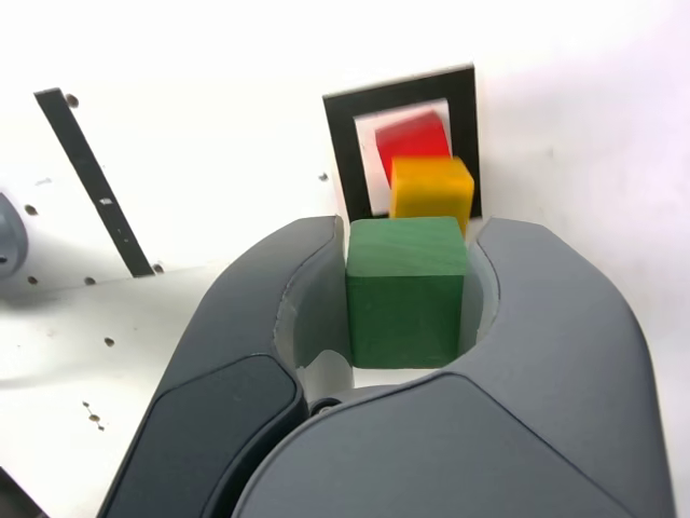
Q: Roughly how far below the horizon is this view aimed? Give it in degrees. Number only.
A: 60
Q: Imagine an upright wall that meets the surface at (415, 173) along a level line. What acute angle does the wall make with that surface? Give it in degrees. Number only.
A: 5
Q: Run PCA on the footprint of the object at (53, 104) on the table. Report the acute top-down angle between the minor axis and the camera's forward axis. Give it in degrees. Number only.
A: 77
